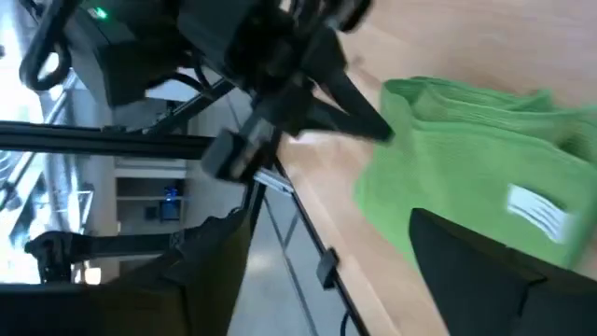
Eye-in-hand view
(1) Tell me the distance from the viewpoint to pixel <553, 164>.
1: 8.0 cm
2: 15.0 cm
Solution: 2
(2) Tell me how far into the scene pixel <553, 35> sits, measured from the camera.
1: 18.8 cm
2: 10.6 cm
Solution: 1
(3) Which is the closer of the two, pixel <523, 123> or pixel <170, 245>?
1: pixel <523, 123>
2: pixel <170, 245>
Solution: 1
(4) Estimate the camera's range to pixel <276, 266>.
1: 274.4 cm
2: 145.5 cm
Solution: 1
(5) Please report the distance between the lens and pixel <463, 273>.
1: 7.6 cm
2: 5.3 cm
Solution: 1
(6) need distance pixel <557, 45> to pixel <553, 164>
1: 8.9 cm
2: 32.6 cm
3: 17.1 cm
4: 4.7 cm
Solution: 1
